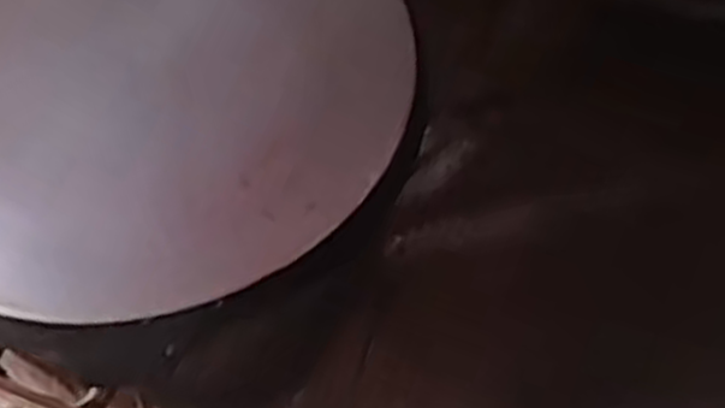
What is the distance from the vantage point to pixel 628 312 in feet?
5.238

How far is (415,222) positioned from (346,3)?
88.4 centimetres

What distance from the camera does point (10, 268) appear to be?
57.4cm

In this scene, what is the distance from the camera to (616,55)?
1.391 metres

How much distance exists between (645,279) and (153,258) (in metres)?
1.174

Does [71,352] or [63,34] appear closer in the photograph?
[71,352]

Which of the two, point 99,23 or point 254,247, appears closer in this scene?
point 254,247

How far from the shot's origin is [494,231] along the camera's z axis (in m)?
1.556

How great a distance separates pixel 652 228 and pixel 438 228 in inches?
14.10

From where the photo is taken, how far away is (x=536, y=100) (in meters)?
1.438

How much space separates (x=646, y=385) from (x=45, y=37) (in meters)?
1.266

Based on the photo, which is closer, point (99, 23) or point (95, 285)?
point (95, 285)

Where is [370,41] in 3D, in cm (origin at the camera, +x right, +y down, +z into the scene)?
(0.6, -11.3, 65.0)

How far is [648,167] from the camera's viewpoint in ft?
4.942

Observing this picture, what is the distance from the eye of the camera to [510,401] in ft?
5.277

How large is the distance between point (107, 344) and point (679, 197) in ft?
3.845

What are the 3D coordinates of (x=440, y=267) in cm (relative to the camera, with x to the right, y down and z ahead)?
(13.0, 10.3, 156.4)

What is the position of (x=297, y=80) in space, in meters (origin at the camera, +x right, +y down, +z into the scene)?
(-0.043, -0.083, 0.632)

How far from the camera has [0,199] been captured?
0.598 m

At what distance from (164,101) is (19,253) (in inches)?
5.10

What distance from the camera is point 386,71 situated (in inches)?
24.76
